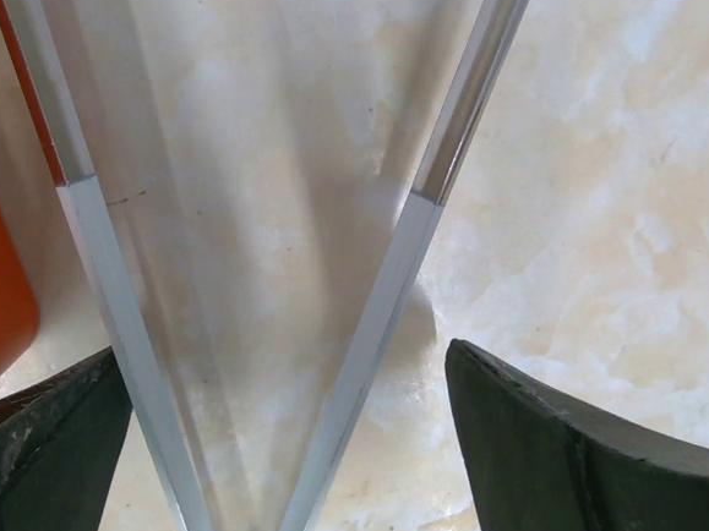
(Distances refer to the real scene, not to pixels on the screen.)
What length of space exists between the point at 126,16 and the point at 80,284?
7.0 cm

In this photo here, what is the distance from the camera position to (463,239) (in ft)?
0.517

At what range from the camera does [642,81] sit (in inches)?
6.16

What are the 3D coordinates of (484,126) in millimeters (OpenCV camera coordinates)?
(35, -38, 151)

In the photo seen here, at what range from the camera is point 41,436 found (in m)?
0.087

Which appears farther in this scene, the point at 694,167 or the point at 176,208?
the point at 694,167

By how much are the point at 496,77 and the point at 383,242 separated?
0.054m

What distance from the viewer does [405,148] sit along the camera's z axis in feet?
0.484

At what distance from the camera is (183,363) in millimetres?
150

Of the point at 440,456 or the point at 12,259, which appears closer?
the point at 12,259

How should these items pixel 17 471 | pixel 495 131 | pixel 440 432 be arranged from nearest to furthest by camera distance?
pixel 17 471, pixel 495 131, pixel 440 432

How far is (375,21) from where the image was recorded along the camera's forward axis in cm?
13.8

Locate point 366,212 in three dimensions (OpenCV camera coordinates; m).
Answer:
(0.003, -0.015, 0.150)

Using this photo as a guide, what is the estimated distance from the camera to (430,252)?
0.157m

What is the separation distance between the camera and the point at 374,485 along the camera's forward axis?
0.566ft

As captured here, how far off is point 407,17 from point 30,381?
0.144 m

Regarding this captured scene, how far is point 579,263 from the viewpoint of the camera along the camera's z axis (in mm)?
167

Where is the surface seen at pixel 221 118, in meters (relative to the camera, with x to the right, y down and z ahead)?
(-0.035, -0.038, 0.136)

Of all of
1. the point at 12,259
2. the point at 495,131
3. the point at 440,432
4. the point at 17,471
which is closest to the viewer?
the point at 17,471

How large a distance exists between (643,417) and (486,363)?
9.5 centimetres

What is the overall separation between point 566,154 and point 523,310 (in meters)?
0.047

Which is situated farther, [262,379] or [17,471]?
[262,379]
